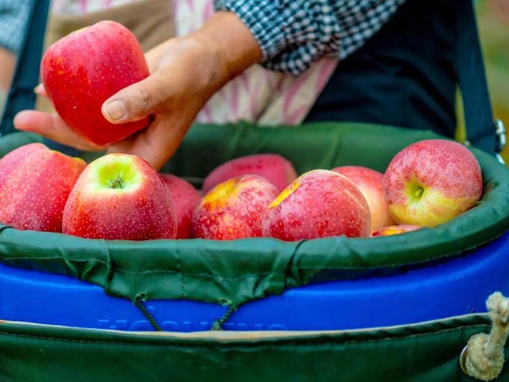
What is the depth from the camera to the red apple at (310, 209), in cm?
115.8
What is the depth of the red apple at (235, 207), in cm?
124.0
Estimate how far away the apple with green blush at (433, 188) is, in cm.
123.3
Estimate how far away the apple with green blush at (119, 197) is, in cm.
116.2
